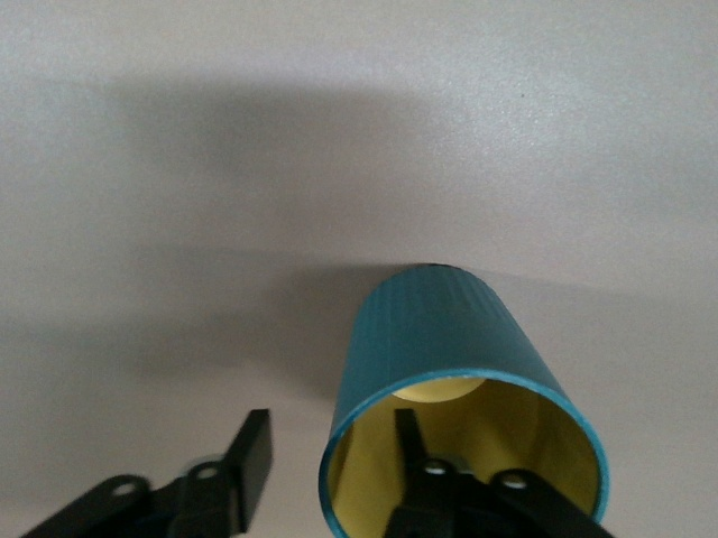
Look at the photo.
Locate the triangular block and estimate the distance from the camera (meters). No triangular block visible
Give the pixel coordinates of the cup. x=449, y=337
